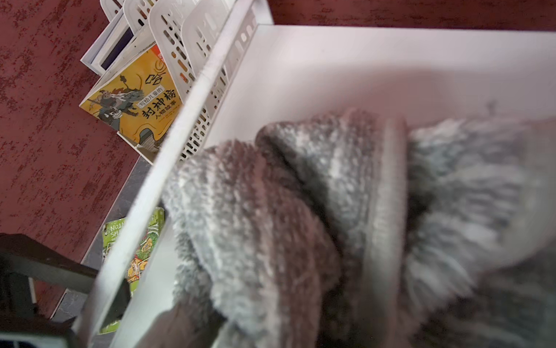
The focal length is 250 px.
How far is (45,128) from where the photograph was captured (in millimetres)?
466

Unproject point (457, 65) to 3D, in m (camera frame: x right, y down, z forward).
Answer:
(0.082, -0.047, 0.116)

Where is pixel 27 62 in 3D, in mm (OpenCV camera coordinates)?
(-462, -191, 412)

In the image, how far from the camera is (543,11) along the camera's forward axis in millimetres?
312

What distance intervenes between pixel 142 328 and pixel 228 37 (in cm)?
14.1

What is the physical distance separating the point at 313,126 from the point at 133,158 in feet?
2.391

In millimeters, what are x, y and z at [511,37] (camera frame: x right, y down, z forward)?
(104, -57, 113)

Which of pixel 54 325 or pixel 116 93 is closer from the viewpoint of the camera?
pixel 54 325

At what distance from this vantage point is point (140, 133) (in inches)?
18.58

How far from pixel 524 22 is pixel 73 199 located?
0.869 metres

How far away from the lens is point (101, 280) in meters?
0.099

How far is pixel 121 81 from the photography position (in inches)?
15.01

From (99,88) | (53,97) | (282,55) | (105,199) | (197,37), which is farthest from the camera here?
(105,199)

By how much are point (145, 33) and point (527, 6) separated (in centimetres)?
53.7

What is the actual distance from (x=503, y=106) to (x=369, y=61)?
5.8 centimetres

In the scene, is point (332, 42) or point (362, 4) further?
point (362, 4)

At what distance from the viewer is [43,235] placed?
520 millimetres

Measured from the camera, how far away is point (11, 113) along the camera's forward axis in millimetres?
415

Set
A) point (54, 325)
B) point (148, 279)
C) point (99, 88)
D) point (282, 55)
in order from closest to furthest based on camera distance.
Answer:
point (54, 325) → point (148, 279) → point (282, 55) → point (99, 88)

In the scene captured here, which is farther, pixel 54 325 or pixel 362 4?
pixel 362 4

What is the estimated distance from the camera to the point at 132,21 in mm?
386

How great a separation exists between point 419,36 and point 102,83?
0.440 m

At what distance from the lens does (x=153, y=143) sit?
1.666ft
